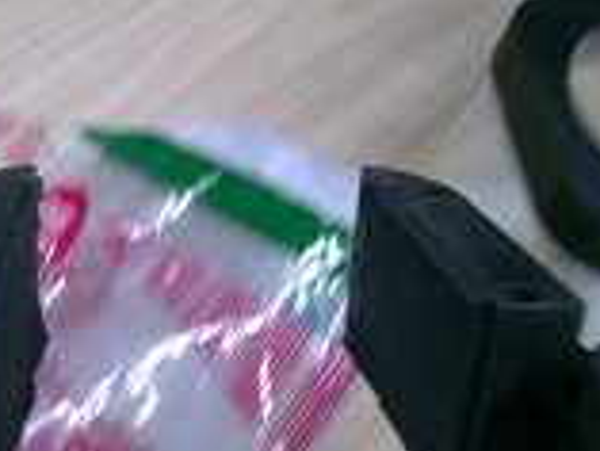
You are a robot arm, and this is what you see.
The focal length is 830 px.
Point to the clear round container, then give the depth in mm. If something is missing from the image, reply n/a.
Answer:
n/a
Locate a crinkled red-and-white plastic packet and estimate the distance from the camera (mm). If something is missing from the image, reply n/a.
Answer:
column 139, row 353, 161 mm
